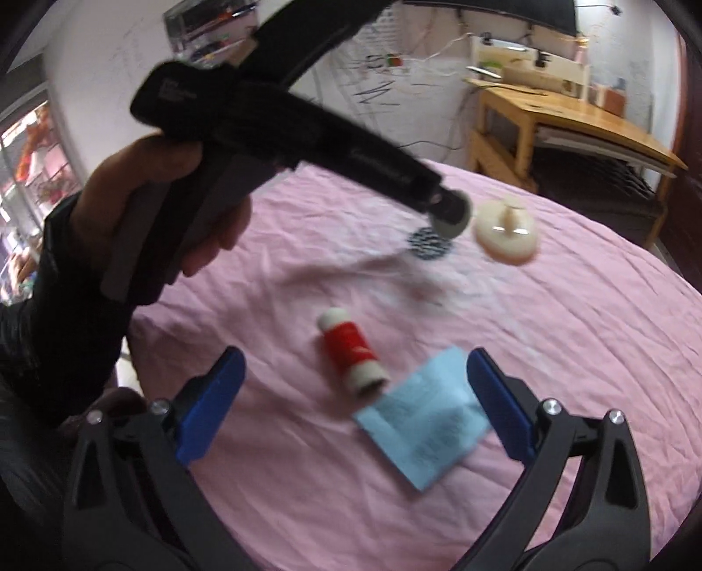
estimated depth of the spot at (247, 290): 8.1 in
distance from camera to the blue paper slip at (424, 417): 4.6 in
the spot at (447, 95) distance to camera: 42.2 in
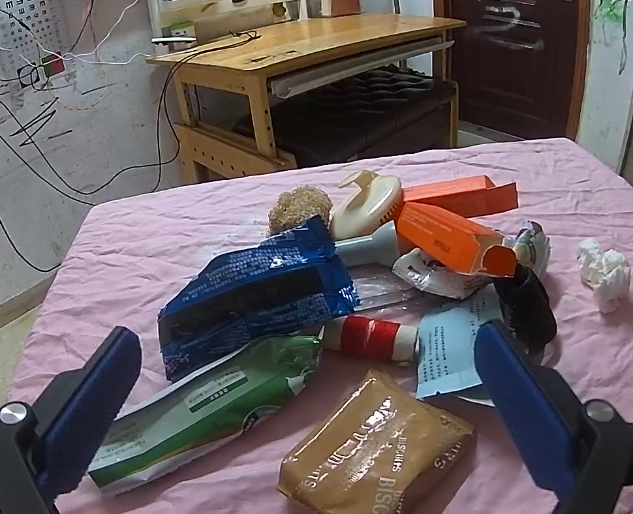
estimated depth of the spot at (96, 245): 12.9 in
distance from camera to the green packet at (204, 411): 7.9 in
the blue bag at (256, 293) distance to camera: 8.9 in
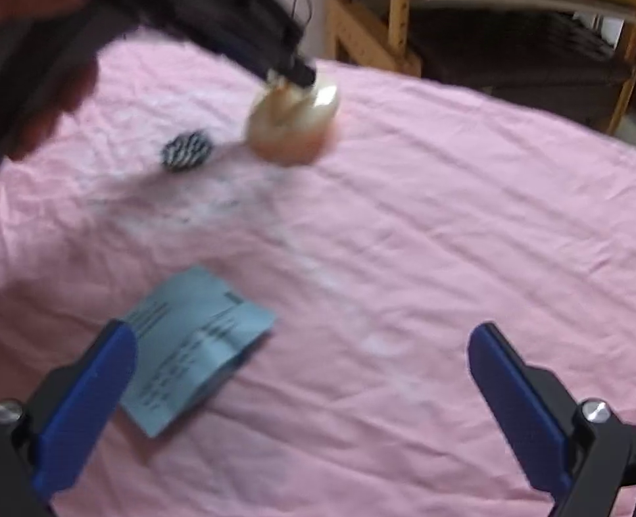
estimated depth of the spot at (429, 297): 7.3 in
distance from camera to the pink cloth at (427, 263): 7.7 in
the pale blue printed leaflet at (196, 348) distance to camera: 6.2 in
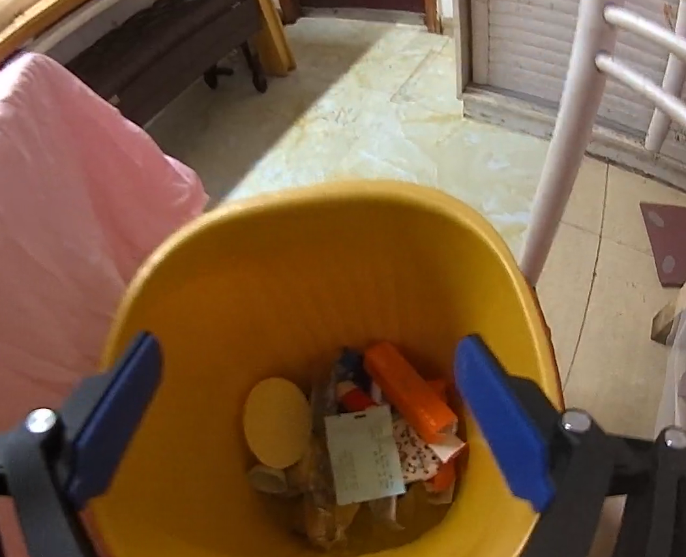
estimated depth of the pale card at (364, 456): 11.2 in
distance from camera to the bin at (302, 267): 10.3 in
the round tan disc at (277, 422) distance to camera: 12.4 in
